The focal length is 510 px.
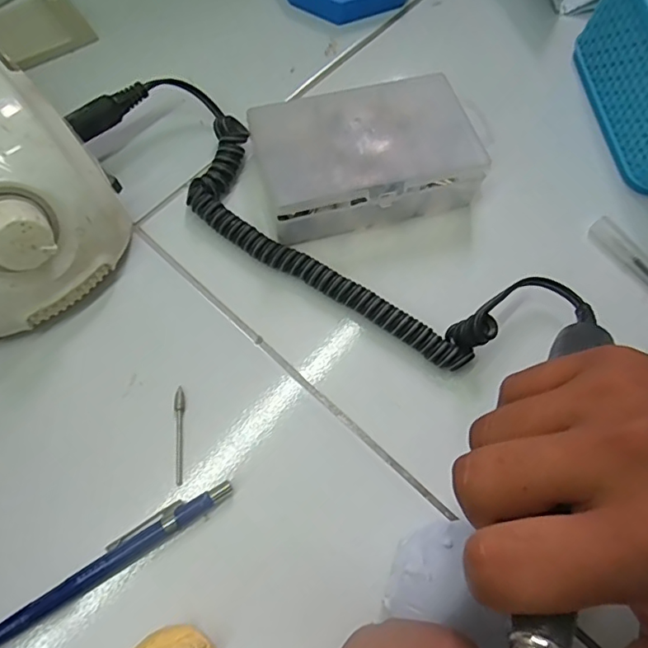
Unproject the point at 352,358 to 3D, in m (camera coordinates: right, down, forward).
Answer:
(0.015, 0.017, 0.262)

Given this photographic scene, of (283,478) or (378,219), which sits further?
(378,219)

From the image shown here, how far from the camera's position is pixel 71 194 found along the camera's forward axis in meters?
0.233

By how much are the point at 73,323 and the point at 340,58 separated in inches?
9.33

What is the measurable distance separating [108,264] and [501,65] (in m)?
0.276

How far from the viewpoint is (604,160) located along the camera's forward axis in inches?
12.48

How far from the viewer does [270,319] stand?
0.885 ft

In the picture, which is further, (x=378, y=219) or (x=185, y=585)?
(x=378, y=219)

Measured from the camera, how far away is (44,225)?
0.215m

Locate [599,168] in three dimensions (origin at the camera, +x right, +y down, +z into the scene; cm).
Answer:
(16.9, -9.5, 31.5)

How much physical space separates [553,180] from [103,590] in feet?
1.043

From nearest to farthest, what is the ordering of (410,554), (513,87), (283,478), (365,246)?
1. (410,554)
2. (283,478)
3. (365,246)
4. (513,87)

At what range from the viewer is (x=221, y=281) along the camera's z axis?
276 millimetres

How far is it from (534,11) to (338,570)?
380 mm

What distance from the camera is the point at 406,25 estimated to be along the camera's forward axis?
0.355m

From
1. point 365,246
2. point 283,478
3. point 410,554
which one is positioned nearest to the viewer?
point 410,554

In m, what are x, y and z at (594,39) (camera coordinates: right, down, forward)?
(0.168, -0.177, 0.319)

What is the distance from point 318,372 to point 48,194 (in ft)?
0.485

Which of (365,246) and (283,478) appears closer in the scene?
(283,478)

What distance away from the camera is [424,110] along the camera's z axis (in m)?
0.277

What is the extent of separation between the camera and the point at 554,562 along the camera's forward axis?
13.5cm

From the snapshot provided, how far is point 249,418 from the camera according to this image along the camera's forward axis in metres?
0.251

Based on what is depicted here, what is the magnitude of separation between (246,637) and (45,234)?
0.191 meters
